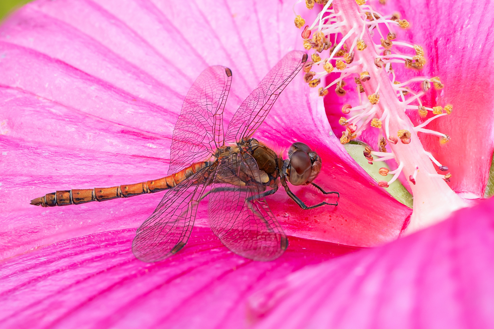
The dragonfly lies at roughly 9.0 cm from the camera.
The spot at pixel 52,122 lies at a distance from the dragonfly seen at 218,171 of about 2.4 cm.
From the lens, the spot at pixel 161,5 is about 9.2 cm away.
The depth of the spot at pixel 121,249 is 7.7 cm.
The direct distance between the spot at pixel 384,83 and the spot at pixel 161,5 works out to 3.4 cm.
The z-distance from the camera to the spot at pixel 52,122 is 8.6 cm.
